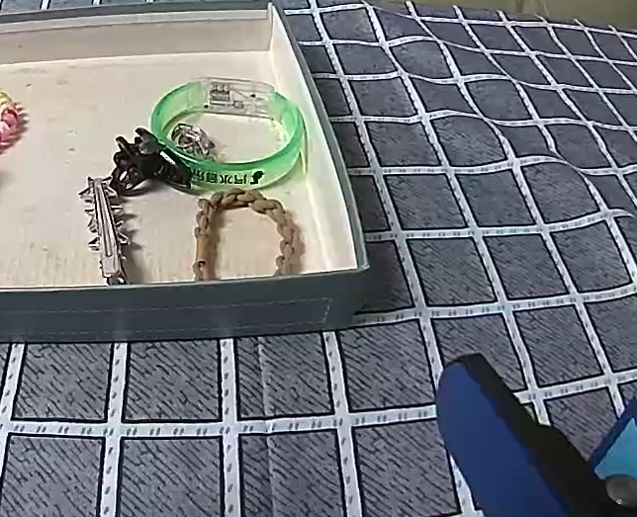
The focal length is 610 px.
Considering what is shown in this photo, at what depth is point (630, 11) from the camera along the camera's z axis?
715mm

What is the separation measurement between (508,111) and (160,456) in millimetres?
279

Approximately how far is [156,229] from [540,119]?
24.1cm

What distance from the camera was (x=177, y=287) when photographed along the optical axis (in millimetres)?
194

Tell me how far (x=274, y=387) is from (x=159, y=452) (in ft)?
0.15

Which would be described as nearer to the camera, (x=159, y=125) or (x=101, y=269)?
(x=101, y=269)

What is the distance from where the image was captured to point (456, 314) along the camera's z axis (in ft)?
0.81

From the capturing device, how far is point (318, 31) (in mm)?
391

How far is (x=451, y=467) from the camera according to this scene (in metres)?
0.20

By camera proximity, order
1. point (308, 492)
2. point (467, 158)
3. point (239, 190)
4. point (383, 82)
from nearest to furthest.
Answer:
1. point (308, 492)
2. point (239, 190)
3. point (467, 158)
4. point (383, 82)

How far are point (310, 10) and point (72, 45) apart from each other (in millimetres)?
170

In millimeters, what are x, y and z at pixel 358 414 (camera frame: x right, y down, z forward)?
(16, 55, 211)

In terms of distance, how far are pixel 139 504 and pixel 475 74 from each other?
12.42 inches

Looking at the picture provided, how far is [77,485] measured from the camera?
0.18 meters

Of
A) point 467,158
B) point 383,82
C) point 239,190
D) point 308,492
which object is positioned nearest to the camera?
point 308,492

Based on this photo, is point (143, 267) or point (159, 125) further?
point (159, 125)

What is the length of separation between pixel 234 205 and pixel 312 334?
71 millimetres

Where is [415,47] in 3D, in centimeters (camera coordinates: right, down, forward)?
(6.9, -13.6, 38.5)

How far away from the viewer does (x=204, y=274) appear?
0.23 m

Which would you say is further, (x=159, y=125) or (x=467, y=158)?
(x=467, y=158)

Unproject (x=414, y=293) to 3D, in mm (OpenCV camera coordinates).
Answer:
(40, 15, 251)

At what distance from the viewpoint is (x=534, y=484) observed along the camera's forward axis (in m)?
0.08

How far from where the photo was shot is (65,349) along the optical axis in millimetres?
209
